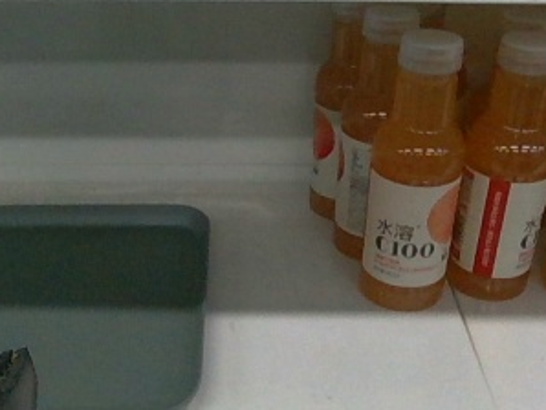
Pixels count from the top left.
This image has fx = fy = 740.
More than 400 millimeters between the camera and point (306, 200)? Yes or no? yes
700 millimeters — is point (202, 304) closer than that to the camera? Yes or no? yes
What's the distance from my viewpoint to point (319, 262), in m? 0.59 meters
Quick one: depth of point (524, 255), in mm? 539 millimeters
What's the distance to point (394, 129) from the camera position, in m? 0.49 meters
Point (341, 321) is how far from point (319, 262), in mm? 75 millimeters
